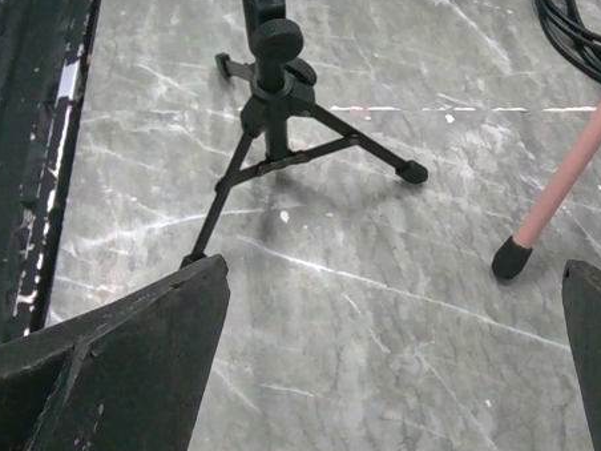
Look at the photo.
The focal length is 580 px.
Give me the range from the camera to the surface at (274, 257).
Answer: 37.3 cm
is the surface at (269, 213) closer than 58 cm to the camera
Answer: yes
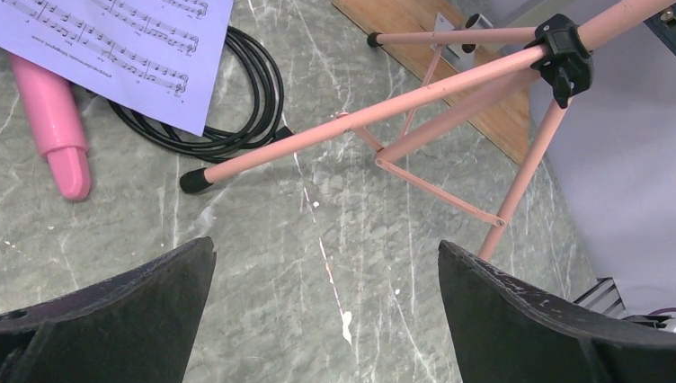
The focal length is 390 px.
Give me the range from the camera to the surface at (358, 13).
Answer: 55.9 cm
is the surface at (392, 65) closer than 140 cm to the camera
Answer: yes
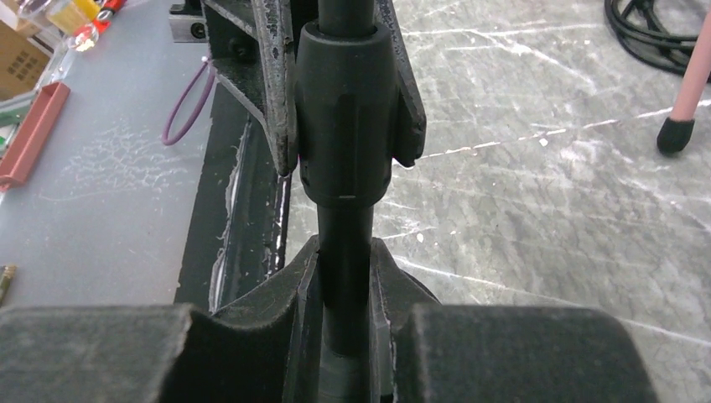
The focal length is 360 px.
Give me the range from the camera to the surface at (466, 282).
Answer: 29.4 cm
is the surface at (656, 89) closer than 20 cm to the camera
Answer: no
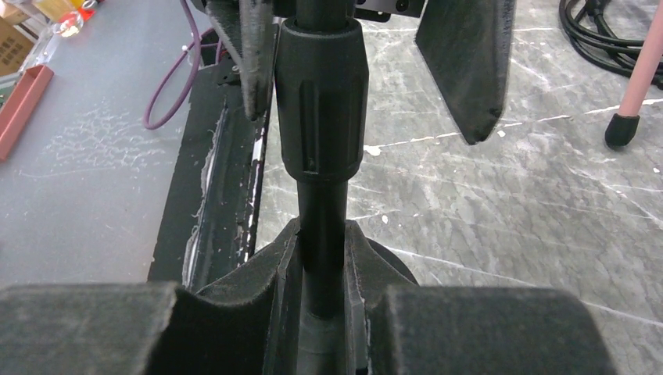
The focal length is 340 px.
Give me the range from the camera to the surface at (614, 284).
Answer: 24.8 cm
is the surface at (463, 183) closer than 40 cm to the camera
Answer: yes
